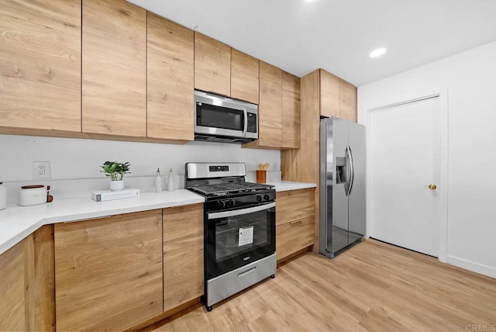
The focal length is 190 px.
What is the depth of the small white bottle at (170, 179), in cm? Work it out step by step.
Opposite edges: (170, 168), (170, 191)
Physical span ≈ 22.7 cm
Span in pixels = 191 - 168 = 23 px
Depth = focal length × physical span / span in pixels = 190 × 22.7 / 23 = 187.5 cm
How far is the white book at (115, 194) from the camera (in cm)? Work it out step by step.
Opposite edges: (91, 196), (139, 193)
Physical span ≈ 36.1 cm
Span in pixels = √((139 - 91)² + (196 - 193)²) = 48 px
Depth = focal length × physical span / span in pixels = 190 × 36.1 / 48 = 142.9 cm
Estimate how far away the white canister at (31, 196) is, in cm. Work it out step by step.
Opposite edges: (19, 195), (47, 195)
Physical span ≈ 19.3 cm
Span in pixels = 47 - 19 = 28 px
Depth = focal length × physical span / span in pixels = 190 × 19.3 / 28 = 131.0 cm
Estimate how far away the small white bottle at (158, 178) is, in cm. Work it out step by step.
Opposite edges: (158, 168), (158, 192)
Physical span ≈ 23.2 cm
Span in pixels = 192 - 168 = 24 px
Depth = focal length × physical span / span in pixels = 190 × 23.2 / 24 = 183.7 cm
